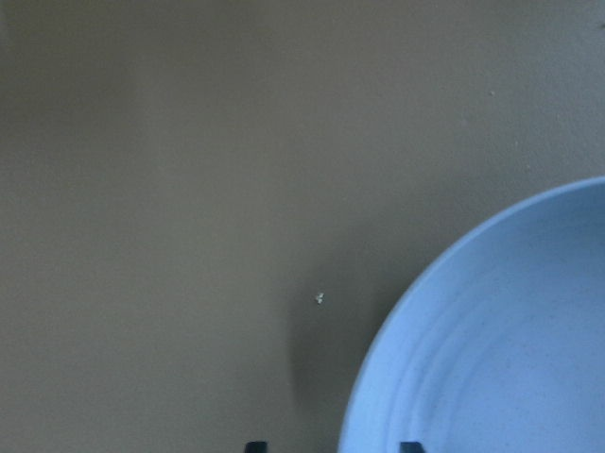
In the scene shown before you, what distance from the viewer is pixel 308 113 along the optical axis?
0.187m

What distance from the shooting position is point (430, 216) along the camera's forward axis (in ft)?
0.600

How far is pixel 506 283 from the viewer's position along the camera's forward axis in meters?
0.171

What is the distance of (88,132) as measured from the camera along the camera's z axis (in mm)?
188

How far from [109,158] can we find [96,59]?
44mm

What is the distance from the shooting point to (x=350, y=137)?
0.186m

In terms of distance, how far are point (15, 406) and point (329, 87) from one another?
0.610ft

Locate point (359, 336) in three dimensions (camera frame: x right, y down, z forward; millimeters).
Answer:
(23, 44, 179)

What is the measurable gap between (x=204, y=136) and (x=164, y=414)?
4.57 inches

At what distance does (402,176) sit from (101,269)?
0.132m

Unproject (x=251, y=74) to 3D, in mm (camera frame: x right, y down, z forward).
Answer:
(-22, -67, 189)

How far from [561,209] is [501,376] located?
0.068 metres

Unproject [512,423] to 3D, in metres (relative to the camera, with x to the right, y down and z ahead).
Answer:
(0.082, 0.076, 0.172)

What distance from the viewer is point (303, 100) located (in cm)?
18.8

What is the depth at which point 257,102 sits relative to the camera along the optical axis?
18.8cm

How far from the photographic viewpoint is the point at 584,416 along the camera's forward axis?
17.2 cm

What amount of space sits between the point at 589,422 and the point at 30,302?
231mm

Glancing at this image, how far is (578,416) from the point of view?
172mm
